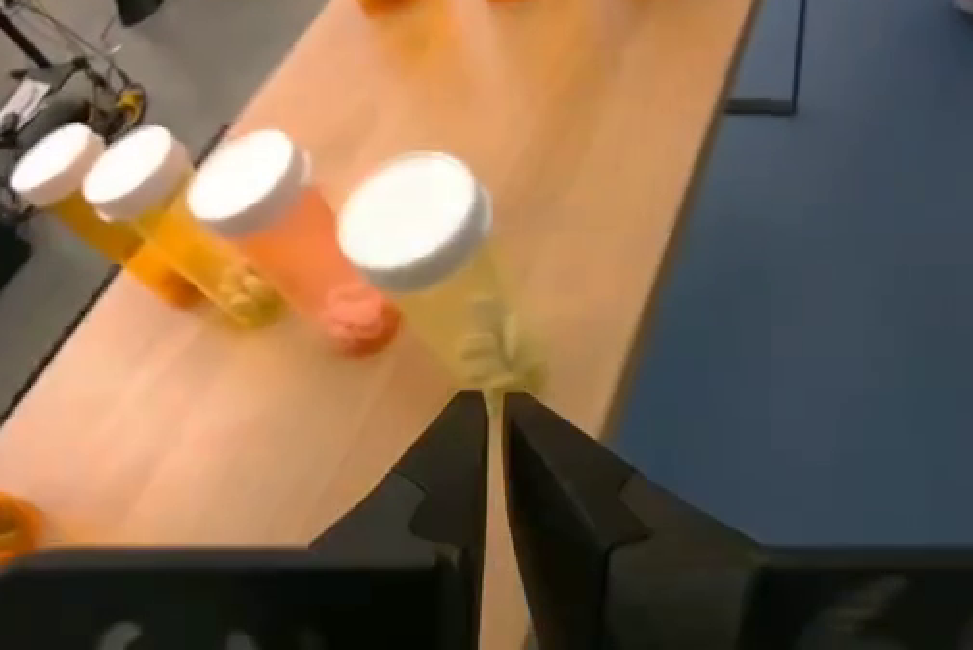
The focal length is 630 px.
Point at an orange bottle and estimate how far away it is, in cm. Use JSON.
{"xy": [52, 166], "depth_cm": 17.2}
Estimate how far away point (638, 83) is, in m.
0.194
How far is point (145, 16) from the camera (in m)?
3.245
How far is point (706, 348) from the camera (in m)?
0.294
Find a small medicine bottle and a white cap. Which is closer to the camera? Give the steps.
Small medicine bottle: at (137, 178), depth ≈ 15.1 cm
White cap: at (417, 213), depth ≈ 10.7 cm
Compare the depths: 10.7 < 15.1
Closer to the camera: white cap
